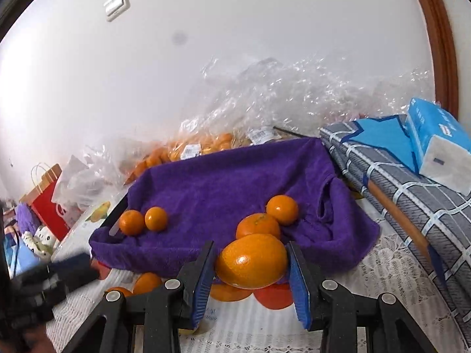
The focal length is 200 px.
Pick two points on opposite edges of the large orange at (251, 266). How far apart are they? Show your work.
True size ≈ 3.0 cm
Endpoints: (246, 234), (255, 289)
Size in pixels = √((255 - 246)² + (289 - 234)²) = 56 px
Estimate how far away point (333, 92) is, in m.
0.351
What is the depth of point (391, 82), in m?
0.333
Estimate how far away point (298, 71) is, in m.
0.367
